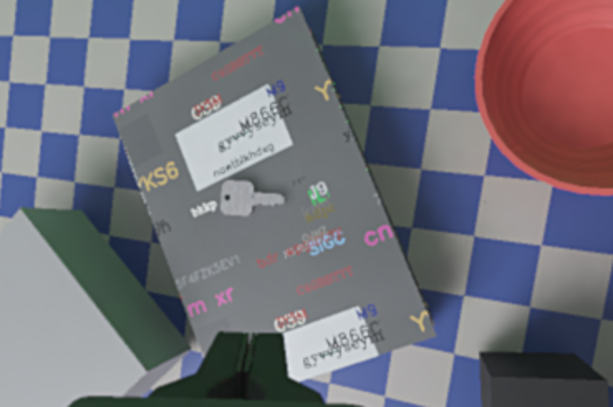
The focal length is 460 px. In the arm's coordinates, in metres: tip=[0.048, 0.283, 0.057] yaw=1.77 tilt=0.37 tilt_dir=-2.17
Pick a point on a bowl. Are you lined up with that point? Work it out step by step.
Bowl: pixel (602, 67)
Going straight down, the gripper lands at: (332, 296)
Error right in the image ≈ 0.136 m
Error up in the image ≈ 0.128 m
Image right, in the arm's axes = (cos(yaw), sin(yaw)) = (cos(1.77), sin(1.77)) = (-0.198, 0.980)
Image up, in the arm's axes = (-sin(yaw), cos(yaw)) = (-0.980, -0.198)
Move = error right × image right + error up × image up = 0.136 × (-0.198, 0.980) + 0.128 × (-0.980, -0.198) = (-0.152, 0.108) m
Goal = tip + move = (0.048, 0.283) + (-0.152, 0.108) = (-0.104, 0.391) m
Length of the move = √((-0.152)² + 0.108²) = 0.186 m
Lined up (within 0.02 m)? 0.186 ≥ 0.02, so no
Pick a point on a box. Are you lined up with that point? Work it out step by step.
Box: pixel (43, 325)
Going straight down, the gripper lands at: (332, 296)
Error right in the image ≈ -0.180 m
Error up in the image ≈ -0.027 m
Image right, in the arm's axes = (cos(yaw), sin(yaw)) = (cos(1.77), sin(1.77)) = (-0.198, 0.980)
Image up, in the arm's axes = (-sin(yaw), cos(yaw)) = (-0.980, -0.198)
Move = error right × image right + error up × image up = -0.180 × (-0.198, 0.980) + (-0.027) × (-0.980, -0.198) = (0.062, -0.171) m
Goal = tip + move = (0.048, 0.283) + (0.062, -0.171) = (0.110, 0.112) m
Length of the move = √(0.062² + (-0.171)²) = 0.182 m
Lined up (within 0.02 m)? 0.182 ≥ 0.02, so no
